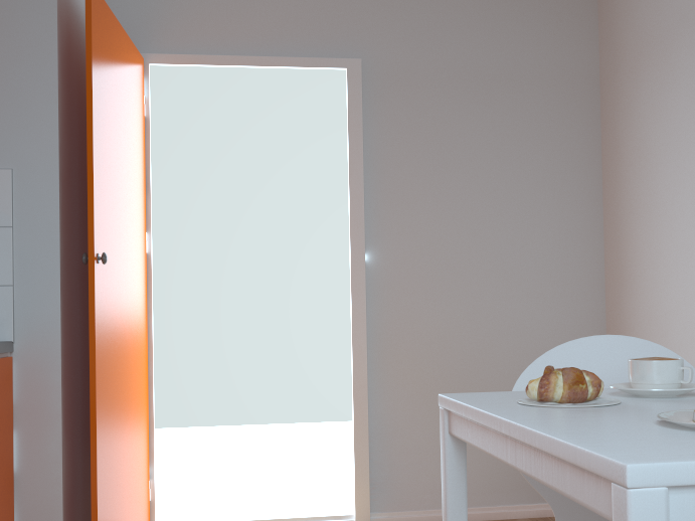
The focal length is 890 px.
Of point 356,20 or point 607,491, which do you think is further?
point 356,20

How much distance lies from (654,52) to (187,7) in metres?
1.97

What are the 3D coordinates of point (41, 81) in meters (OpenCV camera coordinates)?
(-0.98, -0.57, 2.93)

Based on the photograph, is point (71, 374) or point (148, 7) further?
point (148, 7)

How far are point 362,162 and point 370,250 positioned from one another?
0.39 meters

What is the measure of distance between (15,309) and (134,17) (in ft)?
5.18

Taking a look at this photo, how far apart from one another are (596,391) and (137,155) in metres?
2.61

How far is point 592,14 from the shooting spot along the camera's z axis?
414 cm

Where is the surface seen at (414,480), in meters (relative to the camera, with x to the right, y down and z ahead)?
(0.30, 0.97, 3.90)

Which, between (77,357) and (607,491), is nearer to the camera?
(607,491)

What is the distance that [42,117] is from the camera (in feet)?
9.57

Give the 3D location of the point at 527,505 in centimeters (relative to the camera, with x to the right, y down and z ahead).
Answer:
(81, 110, 395)

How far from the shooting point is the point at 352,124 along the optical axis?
3943 mm

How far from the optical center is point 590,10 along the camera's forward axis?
4145 millimetres

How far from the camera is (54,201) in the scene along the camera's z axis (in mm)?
2905

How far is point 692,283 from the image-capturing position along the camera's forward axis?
3276mm

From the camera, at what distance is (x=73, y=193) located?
3.17 meters

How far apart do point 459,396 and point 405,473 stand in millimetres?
2400

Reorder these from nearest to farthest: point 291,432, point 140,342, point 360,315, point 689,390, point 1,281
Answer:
point 689,390
point 1,281
point 140,342
point 360,315
point 291,432

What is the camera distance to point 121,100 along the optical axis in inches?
132

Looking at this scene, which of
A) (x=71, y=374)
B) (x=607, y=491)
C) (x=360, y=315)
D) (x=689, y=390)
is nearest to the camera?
(x=607, y=491)

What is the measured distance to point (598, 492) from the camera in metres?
0.94

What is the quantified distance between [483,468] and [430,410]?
35 cm
